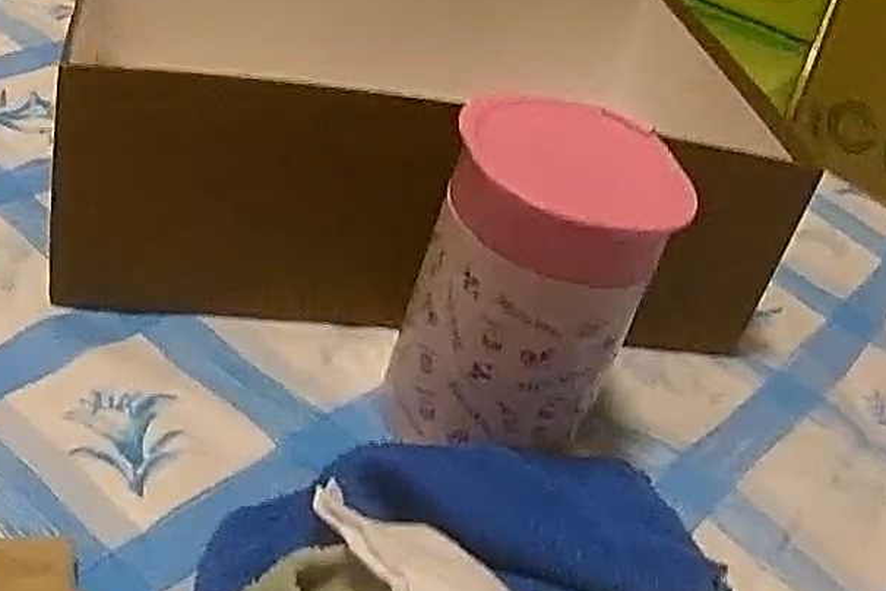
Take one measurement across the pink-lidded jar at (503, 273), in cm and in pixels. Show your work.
True size ≈ 7.9 cm
Endpoints: (428, 252), (634, 311)
Apparent size = √((634 − 428)² + (311 − 252)²) = 214 px
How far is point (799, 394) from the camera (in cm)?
53.3
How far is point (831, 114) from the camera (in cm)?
73.4
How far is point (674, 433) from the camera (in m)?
0.489
